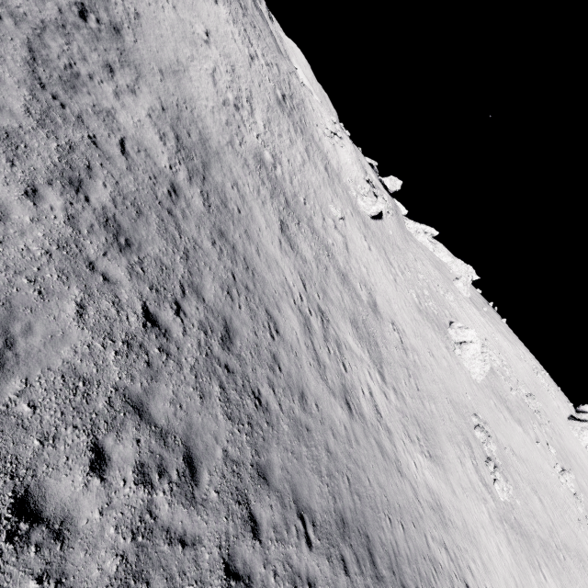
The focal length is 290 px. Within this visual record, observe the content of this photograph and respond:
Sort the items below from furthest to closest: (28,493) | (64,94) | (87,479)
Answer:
(64,94) > (87,479) > (28,493)

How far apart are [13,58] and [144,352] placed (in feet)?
28.3

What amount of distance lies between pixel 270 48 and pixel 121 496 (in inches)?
1759

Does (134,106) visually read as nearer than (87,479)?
No

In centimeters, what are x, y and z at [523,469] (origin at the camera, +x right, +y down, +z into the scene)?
(2217, 1693, 2844)

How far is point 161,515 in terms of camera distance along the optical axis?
5516 millimetres

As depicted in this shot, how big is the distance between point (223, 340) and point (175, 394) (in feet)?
8.65

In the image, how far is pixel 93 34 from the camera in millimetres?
11086

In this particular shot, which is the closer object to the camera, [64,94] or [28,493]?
[28,493]

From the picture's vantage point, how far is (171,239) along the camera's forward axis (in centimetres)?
969

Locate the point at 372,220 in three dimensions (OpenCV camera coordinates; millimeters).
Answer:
(10278, -9557, 38469)

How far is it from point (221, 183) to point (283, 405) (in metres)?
11.0

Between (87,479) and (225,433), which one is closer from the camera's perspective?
(87,479)

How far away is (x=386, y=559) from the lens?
35.7 ft

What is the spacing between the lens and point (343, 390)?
48.9 ft

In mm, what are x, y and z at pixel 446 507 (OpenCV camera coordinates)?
(9065, 12658, 17422)

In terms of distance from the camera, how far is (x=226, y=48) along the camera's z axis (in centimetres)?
2320

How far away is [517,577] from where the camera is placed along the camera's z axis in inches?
747

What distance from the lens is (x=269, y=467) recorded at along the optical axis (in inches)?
329

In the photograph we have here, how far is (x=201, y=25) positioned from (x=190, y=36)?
3.43 meters

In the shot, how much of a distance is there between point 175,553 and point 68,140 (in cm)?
1020

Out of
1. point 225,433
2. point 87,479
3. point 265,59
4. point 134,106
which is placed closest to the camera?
point 87,479

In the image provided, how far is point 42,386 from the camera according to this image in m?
5.00
